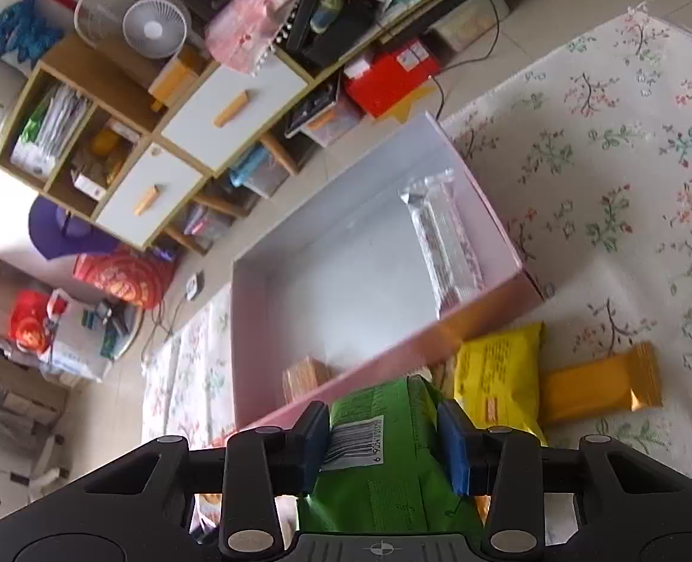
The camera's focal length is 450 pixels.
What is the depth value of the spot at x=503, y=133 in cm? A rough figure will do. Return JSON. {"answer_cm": 35}
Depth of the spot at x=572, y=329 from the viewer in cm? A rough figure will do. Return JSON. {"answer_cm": 24}
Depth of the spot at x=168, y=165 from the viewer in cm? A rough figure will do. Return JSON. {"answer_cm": 114}
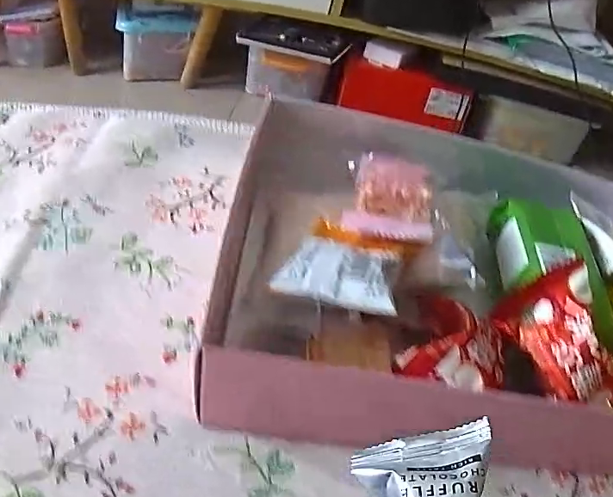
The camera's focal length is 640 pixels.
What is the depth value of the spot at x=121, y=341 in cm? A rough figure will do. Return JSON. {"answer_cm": 27}
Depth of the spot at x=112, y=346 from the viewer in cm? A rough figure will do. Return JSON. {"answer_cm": 26}
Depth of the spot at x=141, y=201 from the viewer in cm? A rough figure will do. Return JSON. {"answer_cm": 34}
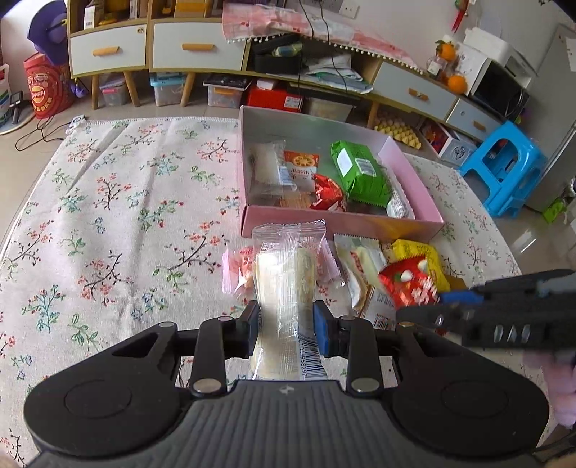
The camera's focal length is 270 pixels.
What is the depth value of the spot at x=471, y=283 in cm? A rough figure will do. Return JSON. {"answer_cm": 31}
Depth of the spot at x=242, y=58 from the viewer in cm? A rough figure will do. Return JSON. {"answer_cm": 82}
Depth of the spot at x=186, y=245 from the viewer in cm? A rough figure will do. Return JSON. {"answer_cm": 24}
